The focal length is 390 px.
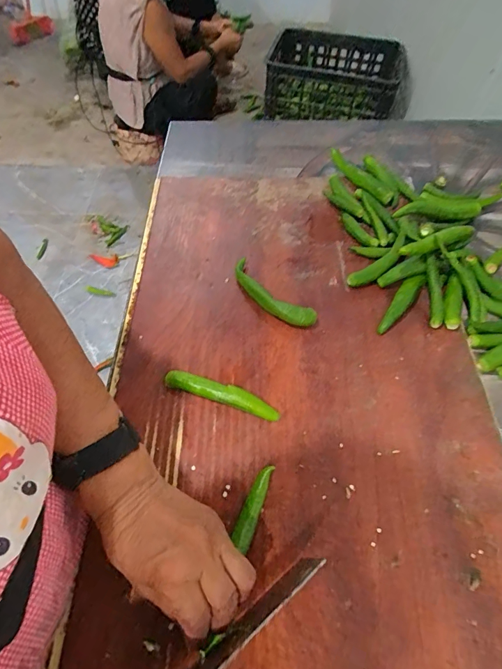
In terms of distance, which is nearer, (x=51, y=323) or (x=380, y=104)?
(x=51, y=323)

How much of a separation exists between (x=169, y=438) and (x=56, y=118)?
2143 mm

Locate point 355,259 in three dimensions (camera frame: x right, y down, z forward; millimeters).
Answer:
(143, -102, 532)

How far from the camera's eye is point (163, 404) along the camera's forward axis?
41.1 centimetres

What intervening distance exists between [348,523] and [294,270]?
31.2 cm

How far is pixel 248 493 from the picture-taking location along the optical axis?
361 mm

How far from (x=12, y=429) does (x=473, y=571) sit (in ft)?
1.22

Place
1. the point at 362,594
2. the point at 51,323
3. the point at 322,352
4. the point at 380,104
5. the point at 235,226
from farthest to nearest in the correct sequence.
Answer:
the point at 380,104 > the point at 235,226 > the point at 322,352 > the point at 362,594 > the point at 51,323

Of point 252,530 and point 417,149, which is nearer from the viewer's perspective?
point 252,530

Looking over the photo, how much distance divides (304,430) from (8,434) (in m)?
0.28

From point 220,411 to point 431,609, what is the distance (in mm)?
245

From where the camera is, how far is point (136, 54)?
51.56 inches

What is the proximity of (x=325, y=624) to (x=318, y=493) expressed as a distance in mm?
99

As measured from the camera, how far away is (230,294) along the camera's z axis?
502 mm

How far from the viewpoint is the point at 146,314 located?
481 mm

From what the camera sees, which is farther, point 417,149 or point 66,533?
point 417,149

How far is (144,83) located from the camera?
54.40 inches

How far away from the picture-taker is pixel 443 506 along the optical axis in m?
0.36

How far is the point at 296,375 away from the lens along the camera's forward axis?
1.440 ft

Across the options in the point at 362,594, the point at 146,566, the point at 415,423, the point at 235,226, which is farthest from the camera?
the point at 235,226

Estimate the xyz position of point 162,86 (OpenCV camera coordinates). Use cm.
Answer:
(-31.6, -89.1, 140.1)

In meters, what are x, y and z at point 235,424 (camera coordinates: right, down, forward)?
(-0.016, 0.092, 0.402)

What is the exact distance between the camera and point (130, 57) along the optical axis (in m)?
1.33
